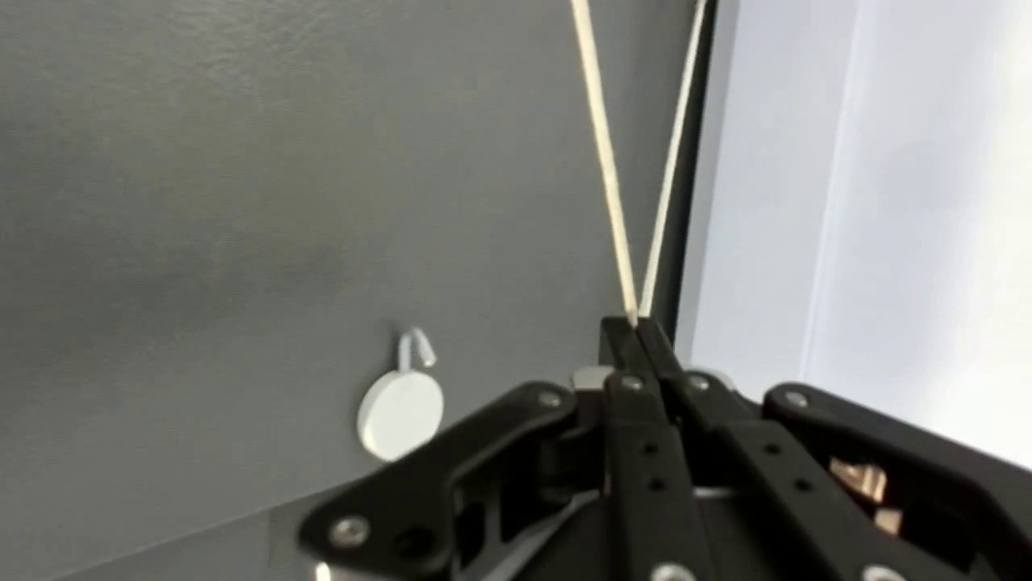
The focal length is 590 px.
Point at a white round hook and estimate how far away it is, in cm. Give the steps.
Position in the image: (401, 415)
Opposite edges: (376, 456), (435, 355)
Apparent size = √((435 − 376)² + (456 − 355)²) = 117 px
Actual size ≈ 4.2 cm
Depth = focal length × actual size / apparent size = 590 × 4.2 / 117 = 21.2 cm
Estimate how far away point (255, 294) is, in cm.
18.0
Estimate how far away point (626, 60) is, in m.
0.29
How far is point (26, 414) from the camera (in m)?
0.15
